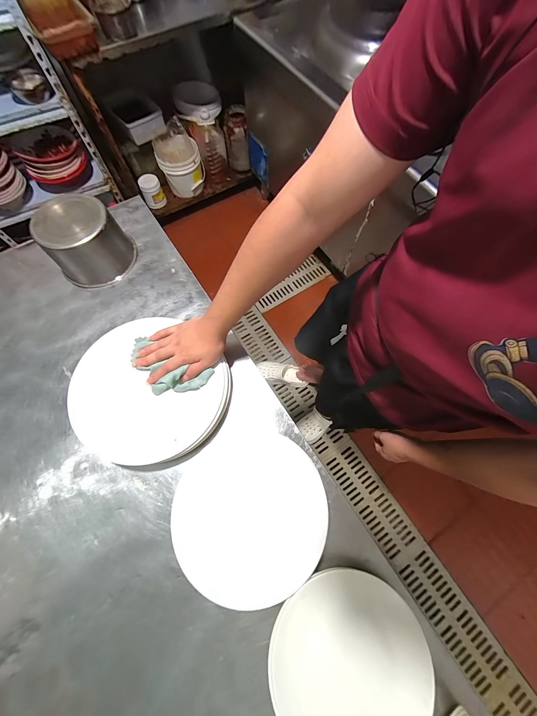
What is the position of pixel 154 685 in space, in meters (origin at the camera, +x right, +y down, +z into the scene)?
(-0.166, 0.477, 0.382)

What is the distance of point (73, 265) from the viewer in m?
0.552

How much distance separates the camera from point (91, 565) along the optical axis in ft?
1.399

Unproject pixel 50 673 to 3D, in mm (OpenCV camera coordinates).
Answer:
(-326, 471, 392)

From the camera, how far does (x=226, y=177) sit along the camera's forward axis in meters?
1.721

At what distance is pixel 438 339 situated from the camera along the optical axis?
260 mm

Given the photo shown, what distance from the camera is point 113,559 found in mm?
430

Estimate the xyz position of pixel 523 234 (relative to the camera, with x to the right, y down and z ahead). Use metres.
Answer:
(0.167, -0.081, 0.171)

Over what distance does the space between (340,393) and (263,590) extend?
0.402m

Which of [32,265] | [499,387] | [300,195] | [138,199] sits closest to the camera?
[499,387]

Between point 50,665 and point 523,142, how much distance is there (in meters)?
0.795

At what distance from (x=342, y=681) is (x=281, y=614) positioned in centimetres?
11.5

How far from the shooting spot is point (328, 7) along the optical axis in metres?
1.042

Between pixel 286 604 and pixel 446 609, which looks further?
pixel 446 609

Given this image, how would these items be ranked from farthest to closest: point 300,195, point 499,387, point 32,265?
point 32,265
point 300,195
point 499,387

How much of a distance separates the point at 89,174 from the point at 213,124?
2.333 ft

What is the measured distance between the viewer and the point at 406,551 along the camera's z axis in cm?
115.6

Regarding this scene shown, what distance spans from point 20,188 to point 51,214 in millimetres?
1086

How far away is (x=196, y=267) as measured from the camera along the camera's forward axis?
1.996 metres

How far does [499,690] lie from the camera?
1021 millimetres

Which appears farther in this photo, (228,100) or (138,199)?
(228,100)

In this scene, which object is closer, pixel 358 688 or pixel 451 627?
pixel 358 688

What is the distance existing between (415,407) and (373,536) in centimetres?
102.0
